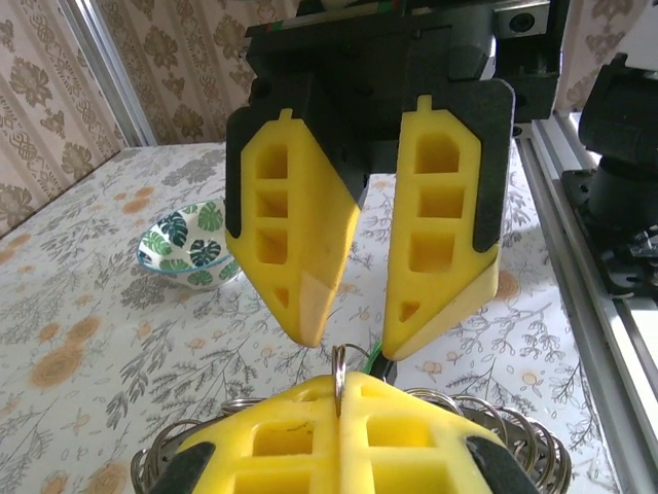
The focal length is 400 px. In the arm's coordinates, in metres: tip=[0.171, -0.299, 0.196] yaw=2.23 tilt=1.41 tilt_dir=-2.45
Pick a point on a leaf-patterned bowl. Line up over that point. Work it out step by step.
Leaf-patterned bowl: pixel (184, 245)
Spot straight below the gripper: below the image
Offset right in the image: about -0.193 m
Offset up in the image: about 0.301 m
Image right, in the arm's axes = (cos(yaw), sin(yaw)) = (cos(2.23), sin(2.23)) = (-0.612, 0.790)
Image up, in the arm's axes = (-sin(yaw), cos(yaw)) = (-0.790, -0.612)
Move = offset right * image right + offset up * image up = -0.193 * (-0.612, 0.790) + 0.301 * (-0.790, -0.612) = (-0.120, -0.337) m
New position = tip + move = (0.171, -0.299) + (-0.120, -0.337) = (0.051, -0.636) m
Distance to move = sqrt((-0.120)^2 + (-0.337)^2) = 0.358 m
Lined up to begin with (within 0.02 m)? 0.358 >= 0.02, so no
